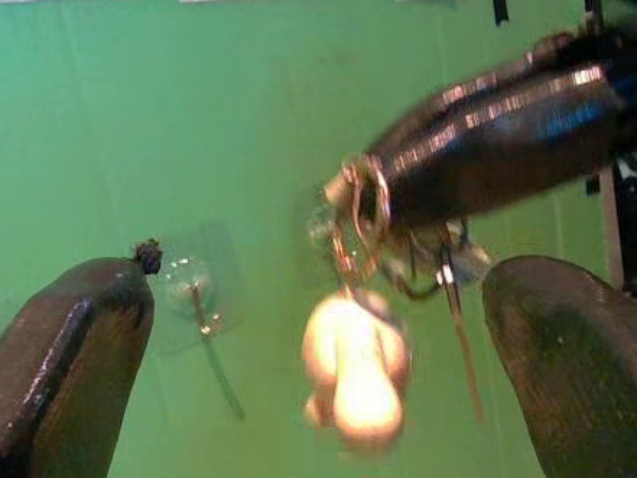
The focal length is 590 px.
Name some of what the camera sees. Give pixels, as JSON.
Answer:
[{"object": "keys", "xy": [384, 308]}, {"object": "clear stick-on hook", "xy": [194, 292]}, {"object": "cream-coloured fob", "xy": [354, 373]}]

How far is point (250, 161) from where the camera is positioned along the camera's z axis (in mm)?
299

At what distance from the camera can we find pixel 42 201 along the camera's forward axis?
0.234 m

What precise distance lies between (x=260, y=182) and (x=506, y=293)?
0.221 m

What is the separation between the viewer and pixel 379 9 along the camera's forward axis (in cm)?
35.4

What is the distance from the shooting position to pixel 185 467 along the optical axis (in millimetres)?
285

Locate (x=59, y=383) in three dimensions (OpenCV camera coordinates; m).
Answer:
(-0.029, 0.016, 0.063)

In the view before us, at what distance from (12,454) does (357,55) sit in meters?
0.319

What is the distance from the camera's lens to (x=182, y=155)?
0.274m

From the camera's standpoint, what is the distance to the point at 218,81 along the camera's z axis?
11.19 inches

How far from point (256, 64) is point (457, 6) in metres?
0.176

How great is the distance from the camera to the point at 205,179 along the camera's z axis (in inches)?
11.12

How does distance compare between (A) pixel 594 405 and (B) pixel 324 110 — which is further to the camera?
(B) pixel 324 110

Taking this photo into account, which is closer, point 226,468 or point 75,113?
point 75,113

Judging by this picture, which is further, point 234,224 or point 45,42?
point 234,224

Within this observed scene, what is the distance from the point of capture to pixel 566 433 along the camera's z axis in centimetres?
8.0

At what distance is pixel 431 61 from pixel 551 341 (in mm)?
333

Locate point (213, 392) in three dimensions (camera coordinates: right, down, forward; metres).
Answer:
(-0.053, 0.076, 0.293)
